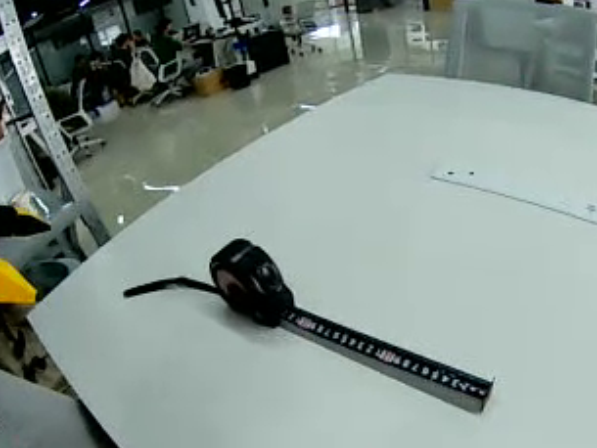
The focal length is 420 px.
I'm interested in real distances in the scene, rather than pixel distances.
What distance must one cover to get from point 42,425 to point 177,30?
22.123 ft

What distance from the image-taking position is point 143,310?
1.706ft

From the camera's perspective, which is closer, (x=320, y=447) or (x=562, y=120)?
(x=320, y=447)

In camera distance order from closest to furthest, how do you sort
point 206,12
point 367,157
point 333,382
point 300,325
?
point 333,382 < point 300,325 < point 367,157 < point 206,12

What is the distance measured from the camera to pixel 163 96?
544.9 centimetres

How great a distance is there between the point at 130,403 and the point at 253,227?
1.031 feet

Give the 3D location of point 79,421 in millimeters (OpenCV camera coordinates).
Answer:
(-255, 206, 383)

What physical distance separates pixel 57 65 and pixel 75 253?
5.67 metres

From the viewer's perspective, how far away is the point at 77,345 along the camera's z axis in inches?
19.57

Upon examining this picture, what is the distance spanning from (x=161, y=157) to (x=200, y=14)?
141.86 inches

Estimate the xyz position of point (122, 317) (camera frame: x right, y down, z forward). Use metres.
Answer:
(-0.241, 0.116, 0.518)

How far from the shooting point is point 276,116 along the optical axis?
377.0cm

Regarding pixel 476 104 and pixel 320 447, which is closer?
pixel 320 447

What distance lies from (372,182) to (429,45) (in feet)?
17.42

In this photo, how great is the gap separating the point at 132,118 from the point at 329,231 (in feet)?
18.53

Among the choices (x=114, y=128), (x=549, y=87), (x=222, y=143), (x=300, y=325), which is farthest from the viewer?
(x=114, y=128)

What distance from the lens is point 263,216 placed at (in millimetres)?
643

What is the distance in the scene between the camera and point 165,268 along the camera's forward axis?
58.8 centimetres

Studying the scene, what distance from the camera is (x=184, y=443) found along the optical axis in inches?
13.29

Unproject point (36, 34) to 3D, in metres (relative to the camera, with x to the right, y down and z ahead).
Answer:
(-4.238, -3.374, 5.297)

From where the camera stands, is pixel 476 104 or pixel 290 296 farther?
pixel 476 104

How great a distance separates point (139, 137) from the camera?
4454 mm

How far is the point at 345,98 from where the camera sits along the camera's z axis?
1074 millimetres
